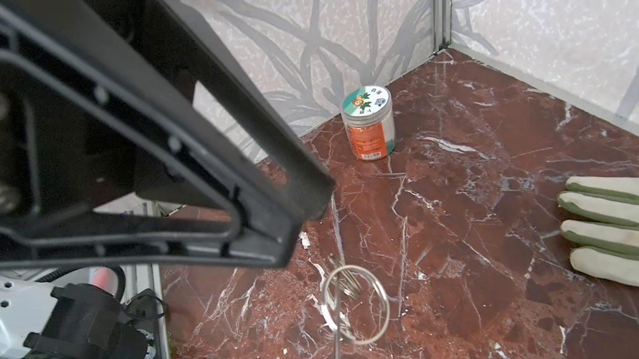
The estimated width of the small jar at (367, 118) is 8 cm.
